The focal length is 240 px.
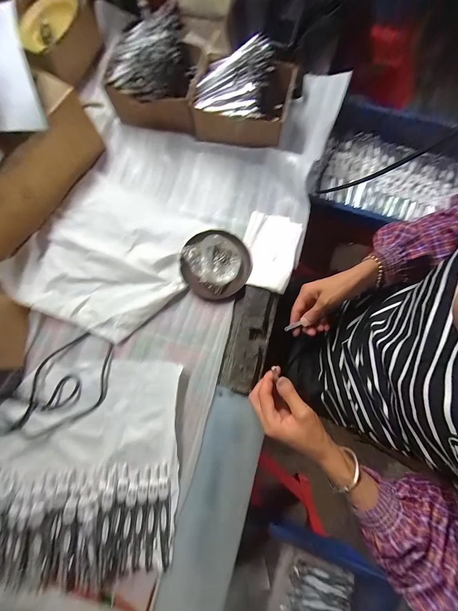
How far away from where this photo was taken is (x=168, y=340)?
0.379 metres

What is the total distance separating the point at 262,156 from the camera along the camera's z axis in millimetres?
425

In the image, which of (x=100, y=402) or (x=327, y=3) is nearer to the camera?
(x=100, y=402)

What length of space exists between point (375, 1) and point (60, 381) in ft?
3.182

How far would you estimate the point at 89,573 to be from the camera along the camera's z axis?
0.320 metres

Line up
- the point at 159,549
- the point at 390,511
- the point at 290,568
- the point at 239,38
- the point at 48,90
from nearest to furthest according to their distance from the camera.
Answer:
the point at 390,511, the point at 159,549, the point at 48,90, the point at 290,568, the point at 239,38

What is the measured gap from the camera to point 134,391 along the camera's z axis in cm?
37.0

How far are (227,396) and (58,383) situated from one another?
265 millimetres

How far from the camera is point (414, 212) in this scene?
1.879 ft

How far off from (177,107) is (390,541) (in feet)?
2.152

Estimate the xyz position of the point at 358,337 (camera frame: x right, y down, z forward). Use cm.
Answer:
(21.8, 5.4, 39.7)

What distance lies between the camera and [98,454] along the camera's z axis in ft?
1.145

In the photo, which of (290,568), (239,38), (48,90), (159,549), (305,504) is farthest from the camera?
(305,504)

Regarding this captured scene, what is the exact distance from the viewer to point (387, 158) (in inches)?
23.52

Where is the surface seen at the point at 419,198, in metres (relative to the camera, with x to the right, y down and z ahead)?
(0.463, -0.261, 0.573)

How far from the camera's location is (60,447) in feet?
1.150

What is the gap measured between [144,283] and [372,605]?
71.0 centimetres

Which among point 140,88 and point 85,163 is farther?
point 85,163

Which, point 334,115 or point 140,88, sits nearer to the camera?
point 140,88

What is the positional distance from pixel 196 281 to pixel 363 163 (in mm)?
519

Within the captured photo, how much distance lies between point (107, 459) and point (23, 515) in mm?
114

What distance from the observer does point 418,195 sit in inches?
22.66

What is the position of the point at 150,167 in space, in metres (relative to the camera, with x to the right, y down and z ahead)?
(-0.143, -0.254, 0.432)
